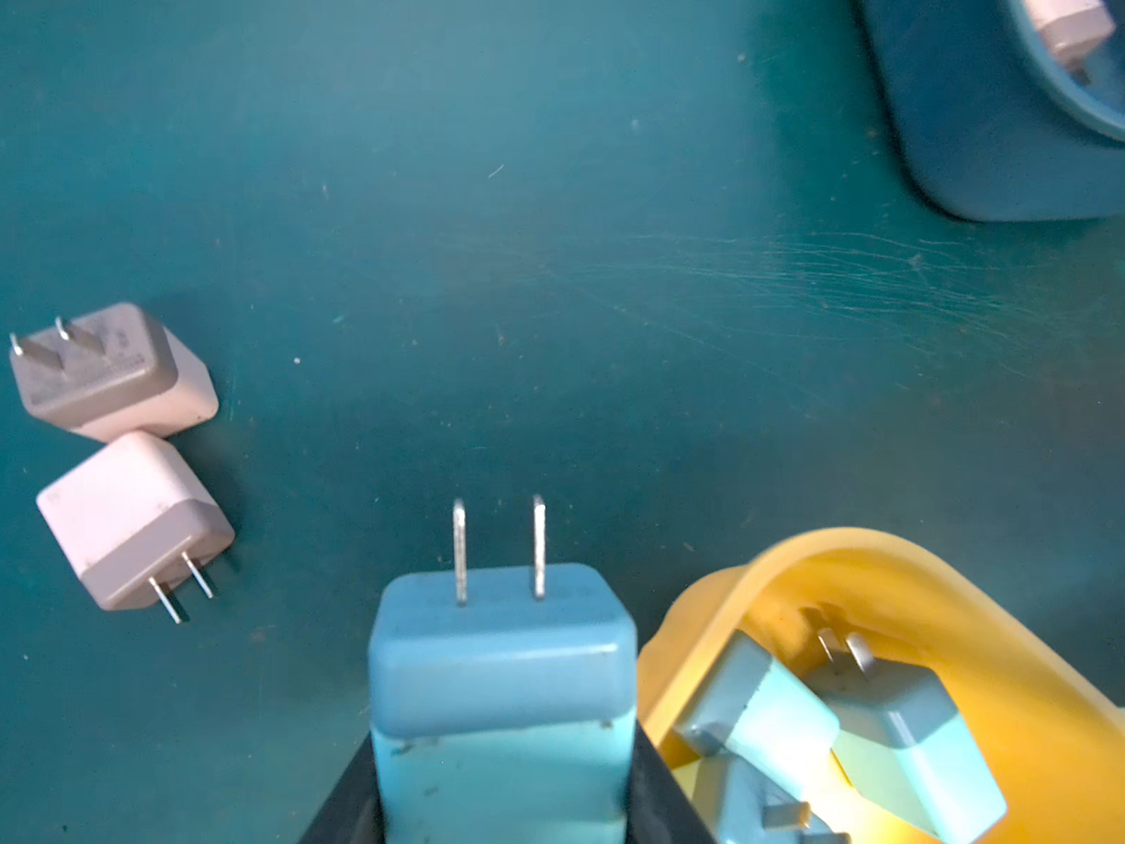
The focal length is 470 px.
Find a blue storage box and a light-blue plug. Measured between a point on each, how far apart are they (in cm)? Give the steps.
Blue storage box: pixel (1021, 145), depth ≈ 19.2 cm
Light-blue plug: pixel (500, 666), depth ≈ 6.7 cm
Difference in the image plane ≈ 25.6 cm
Depth difference = 19.2 − 6.7 = 12.5 cm
Distance = √(difference in the image plane² + depth difference²) = √(25.6² + 12.5²) = 28.5 cm
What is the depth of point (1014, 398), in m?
0.22
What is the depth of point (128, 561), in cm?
15.2
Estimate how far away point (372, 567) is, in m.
0.18
